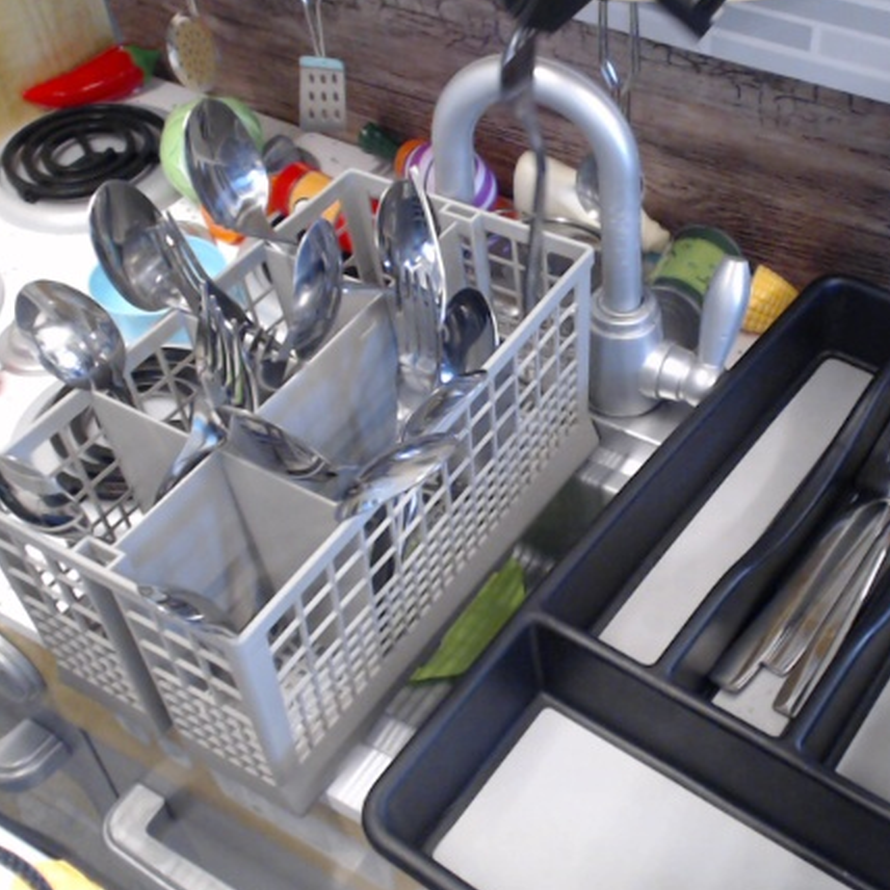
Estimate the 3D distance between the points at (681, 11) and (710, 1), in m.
0.01
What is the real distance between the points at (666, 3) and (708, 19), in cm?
1.5
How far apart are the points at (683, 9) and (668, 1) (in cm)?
0.5
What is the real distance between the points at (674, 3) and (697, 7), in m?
0.008
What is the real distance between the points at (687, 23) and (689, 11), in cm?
0.5
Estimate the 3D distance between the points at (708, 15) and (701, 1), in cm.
0.5
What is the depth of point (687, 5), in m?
0.39
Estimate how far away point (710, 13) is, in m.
0.39
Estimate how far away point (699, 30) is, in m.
0.40
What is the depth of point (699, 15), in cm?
39.1
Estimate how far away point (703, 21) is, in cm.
39.1
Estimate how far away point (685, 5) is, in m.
0.39
